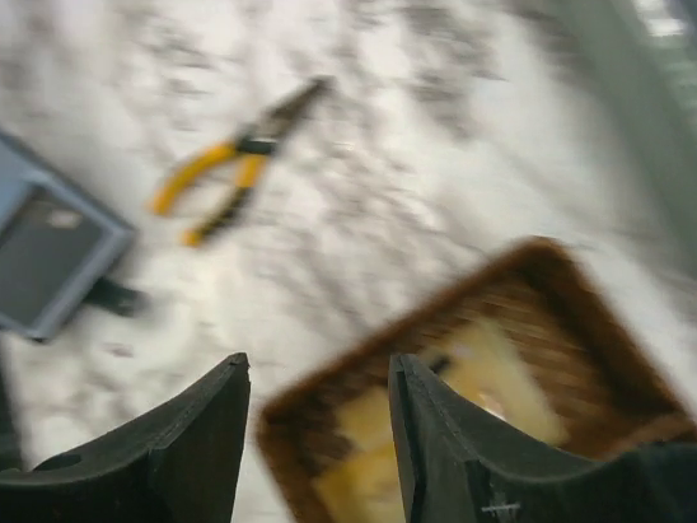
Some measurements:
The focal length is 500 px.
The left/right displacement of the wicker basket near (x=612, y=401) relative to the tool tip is 17.1 centimetres to the right.
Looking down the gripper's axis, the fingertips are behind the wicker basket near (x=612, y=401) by 6.6 centimetres.
